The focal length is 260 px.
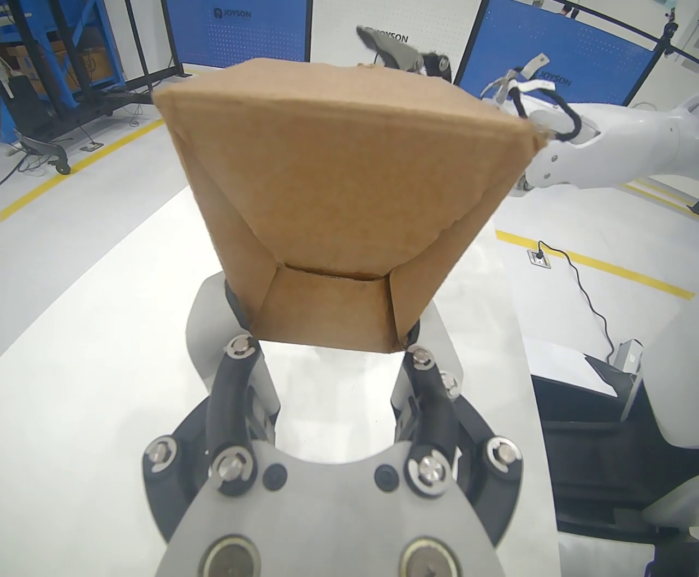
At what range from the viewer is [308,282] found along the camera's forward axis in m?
0.092

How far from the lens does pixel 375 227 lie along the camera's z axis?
66 mm

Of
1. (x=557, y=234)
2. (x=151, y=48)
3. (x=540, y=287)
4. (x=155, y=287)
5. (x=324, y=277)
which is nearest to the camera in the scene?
(x=324, y=277)

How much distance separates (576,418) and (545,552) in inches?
21.52

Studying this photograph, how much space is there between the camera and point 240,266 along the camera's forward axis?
8.7cm

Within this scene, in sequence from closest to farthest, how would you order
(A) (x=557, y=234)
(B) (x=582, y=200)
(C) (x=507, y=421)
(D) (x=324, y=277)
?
(D) (x=324, y=277)
(C) (x=507, y=421)
(A) (x=557, y=234)
(B) (x=582, y=200)

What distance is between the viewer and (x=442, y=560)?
4.5 cm

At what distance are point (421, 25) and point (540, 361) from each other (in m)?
2.842

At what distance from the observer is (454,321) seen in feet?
1.218

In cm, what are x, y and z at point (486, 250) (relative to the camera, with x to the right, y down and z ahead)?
(28.9, -8.2, 48.9)

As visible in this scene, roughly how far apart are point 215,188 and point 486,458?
0.330 feet

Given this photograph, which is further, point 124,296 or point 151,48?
point 151,48

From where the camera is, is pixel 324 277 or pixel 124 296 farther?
pixel 124 296

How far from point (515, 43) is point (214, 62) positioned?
2935 millimetres

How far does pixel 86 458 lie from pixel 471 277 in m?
0.526

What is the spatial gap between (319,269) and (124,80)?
3.404 m

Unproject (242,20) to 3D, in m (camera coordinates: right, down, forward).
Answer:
(-0.884, -2.628, 2.324)

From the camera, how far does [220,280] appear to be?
0.107 metres

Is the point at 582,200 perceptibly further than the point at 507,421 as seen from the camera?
Yes

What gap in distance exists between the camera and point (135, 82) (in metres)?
2.222

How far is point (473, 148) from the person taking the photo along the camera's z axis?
48mm

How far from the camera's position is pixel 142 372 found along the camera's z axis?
0.852 feet

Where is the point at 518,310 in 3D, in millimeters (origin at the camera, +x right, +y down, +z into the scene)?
(892, 82, 1236)
